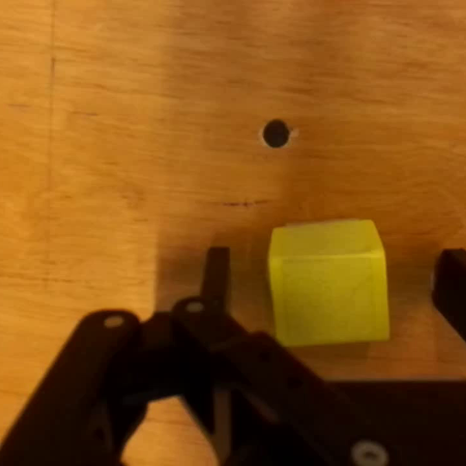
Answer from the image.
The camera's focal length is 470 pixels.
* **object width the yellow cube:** 3.6 cm
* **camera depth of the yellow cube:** 14.9 cm
